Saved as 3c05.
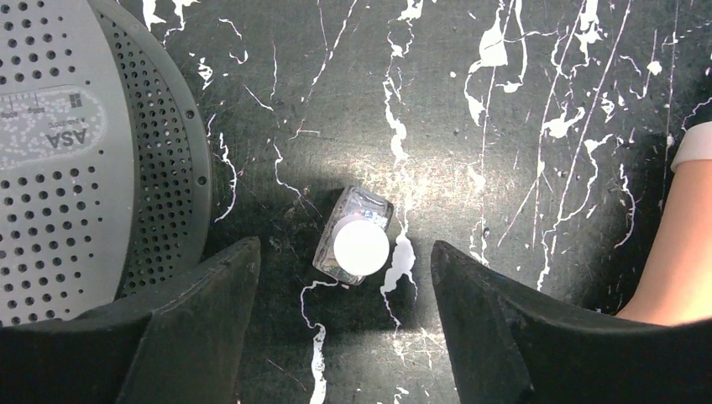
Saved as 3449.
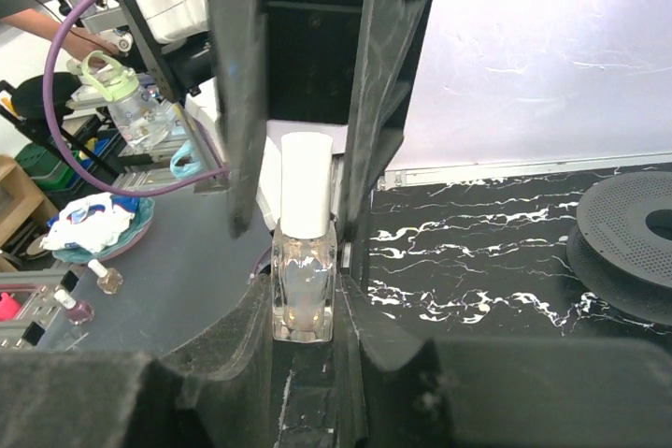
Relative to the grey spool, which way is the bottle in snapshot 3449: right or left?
left
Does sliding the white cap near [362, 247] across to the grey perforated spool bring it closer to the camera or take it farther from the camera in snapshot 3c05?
farther
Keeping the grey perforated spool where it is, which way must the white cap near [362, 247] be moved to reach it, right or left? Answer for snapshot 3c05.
left
